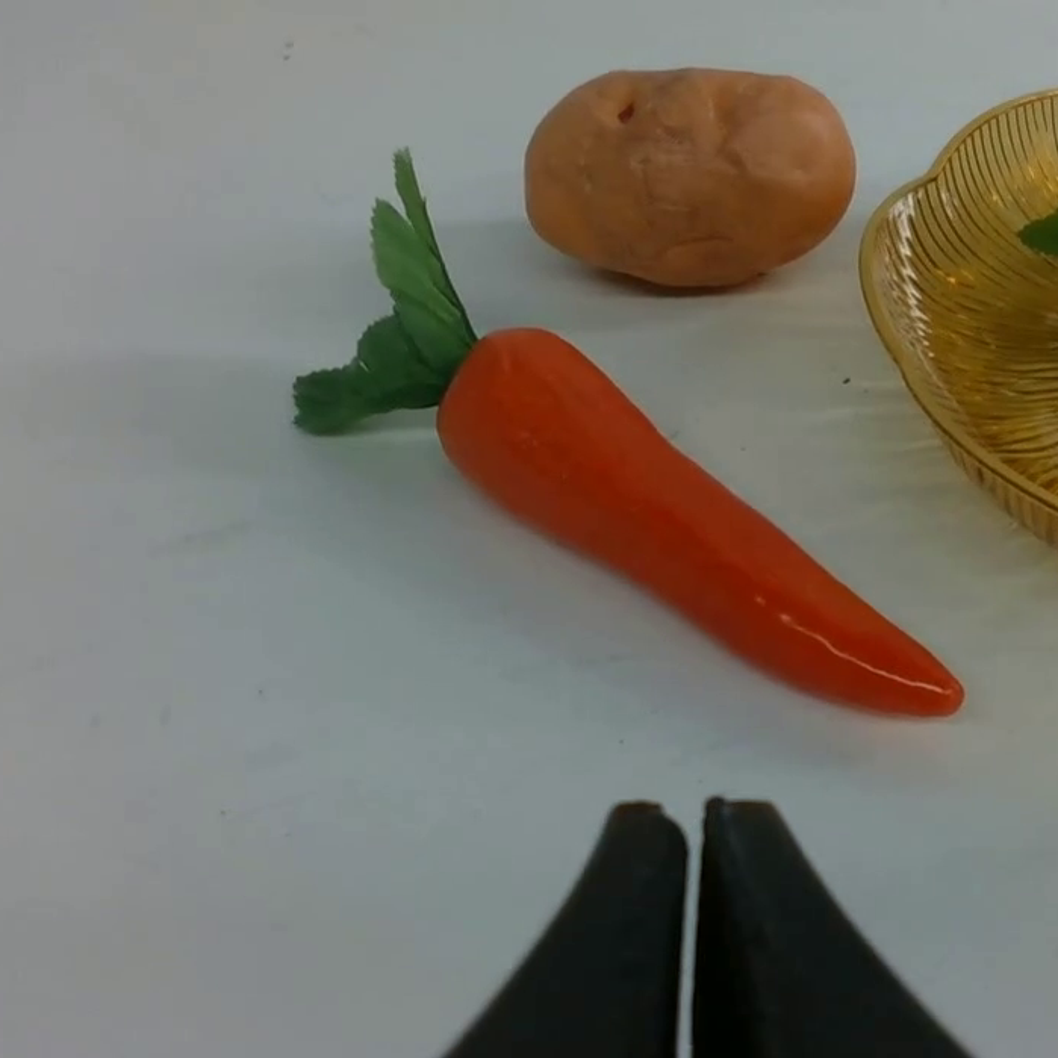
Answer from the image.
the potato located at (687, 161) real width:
5.8cm.
